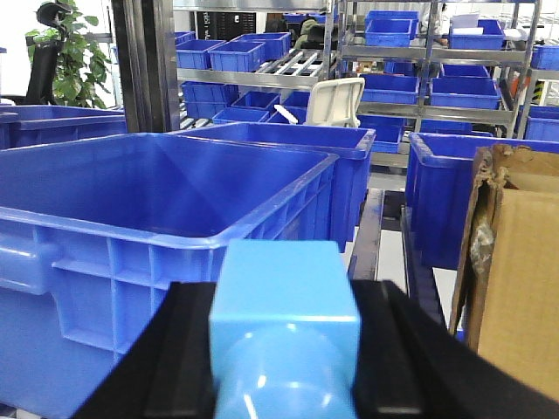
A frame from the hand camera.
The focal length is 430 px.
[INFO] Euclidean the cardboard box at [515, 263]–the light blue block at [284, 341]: 11.0 inches
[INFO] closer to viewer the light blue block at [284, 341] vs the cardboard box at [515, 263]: the light blue block
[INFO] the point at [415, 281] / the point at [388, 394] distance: 22.3 inches
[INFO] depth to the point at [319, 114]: 87.3 inches
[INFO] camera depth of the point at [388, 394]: 2.9 inches
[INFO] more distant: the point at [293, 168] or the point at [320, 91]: the point at [320, 91]
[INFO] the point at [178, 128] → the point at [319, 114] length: 53.5 inches
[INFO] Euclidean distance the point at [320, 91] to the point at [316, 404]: 85.8 inches
